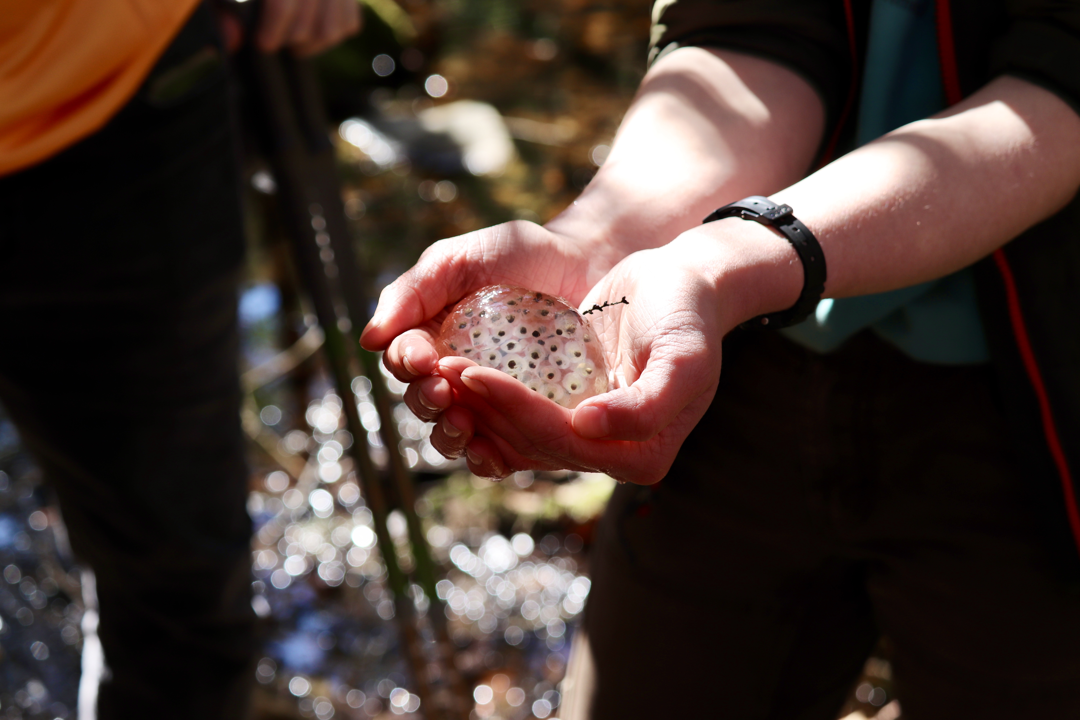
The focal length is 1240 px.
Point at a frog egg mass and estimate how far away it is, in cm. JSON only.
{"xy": [527, 341], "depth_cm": 60.0}
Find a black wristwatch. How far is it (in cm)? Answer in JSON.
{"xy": [800, 247], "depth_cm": 54.8}
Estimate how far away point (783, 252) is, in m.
0.549
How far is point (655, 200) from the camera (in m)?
0.628
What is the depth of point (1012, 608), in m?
0.609
